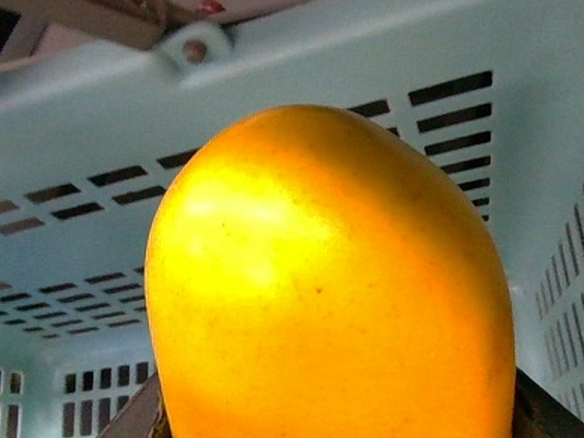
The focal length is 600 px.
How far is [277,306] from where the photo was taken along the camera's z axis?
2.67 inches

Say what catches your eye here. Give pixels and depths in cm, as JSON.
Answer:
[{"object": "mango", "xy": [330, 383], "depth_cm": 6.8}]

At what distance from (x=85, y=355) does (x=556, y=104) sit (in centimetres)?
30.9

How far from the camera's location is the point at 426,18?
163 millimetres

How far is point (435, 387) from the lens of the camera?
6.9 cm

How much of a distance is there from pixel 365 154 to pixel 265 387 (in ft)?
0.10

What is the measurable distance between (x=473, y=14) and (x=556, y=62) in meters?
0.03

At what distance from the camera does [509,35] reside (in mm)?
167

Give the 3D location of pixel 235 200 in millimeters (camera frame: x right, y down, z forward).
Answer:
(-7, -2, 71)

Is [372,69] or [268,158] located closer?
[268,158]

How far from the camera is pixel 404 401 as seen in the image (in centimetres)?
6.9

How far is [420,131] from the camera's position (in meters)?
0.20

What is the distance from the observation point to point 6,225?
24.1 cm

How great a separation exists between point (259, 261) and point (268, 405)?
0.02m

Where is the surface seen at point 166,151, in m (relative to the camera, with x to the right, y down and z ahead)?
(-0.042, -0.023, 0.202)

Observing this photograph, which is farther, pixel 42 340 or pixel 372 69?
pixel 42 340

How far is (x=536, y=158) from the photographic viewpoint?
211mm

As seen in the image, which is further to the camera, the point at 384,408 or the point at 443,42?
the point at 443,42
